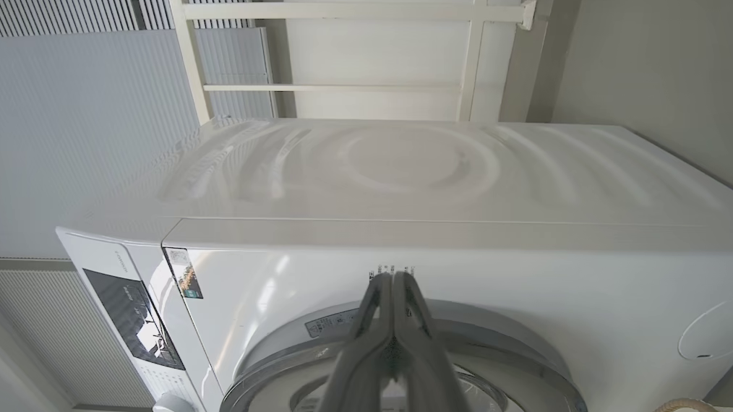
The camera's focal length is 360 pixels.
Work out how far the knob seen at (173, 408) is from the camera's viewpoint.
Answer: It's roughly 18.1 inches from the lens.
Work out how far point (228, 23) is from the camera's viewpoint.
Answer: It's roughly 39.7 inches from the lens.
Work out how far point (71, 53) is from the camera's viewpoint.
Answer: It's roughly 43.6 inches from the lens.
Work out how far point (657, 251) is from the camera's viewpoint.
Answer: It's roughly 11.8 inches from the lens.
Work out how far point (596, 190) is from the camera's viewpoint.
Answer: It's roughly 15.2 inches from the lens.
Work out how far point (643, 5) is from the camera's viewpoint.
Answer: It's roughly 26.0 inches from the lens.
